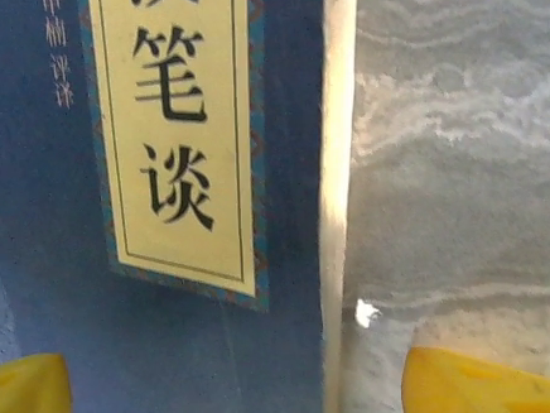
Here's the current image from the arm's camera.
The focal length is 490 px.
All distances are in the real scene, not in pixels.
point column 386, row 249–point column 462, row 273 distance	13 millimetres
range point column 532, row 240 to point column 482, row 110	23 millimetres
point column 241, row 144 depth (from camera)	76 millimetres
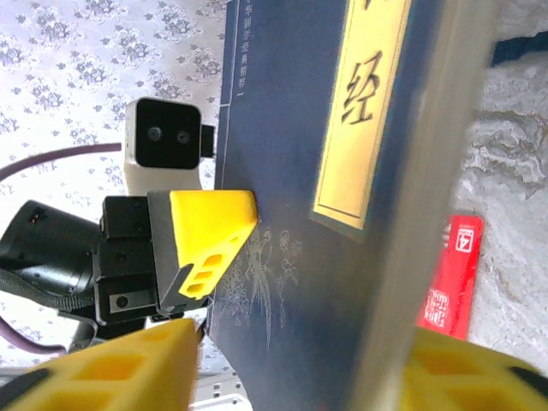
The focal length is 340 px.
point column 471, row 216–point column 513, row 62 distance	154 millimetres
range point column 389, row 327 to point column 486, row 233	316 millimetres
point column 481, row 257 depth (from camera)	323 millimetres
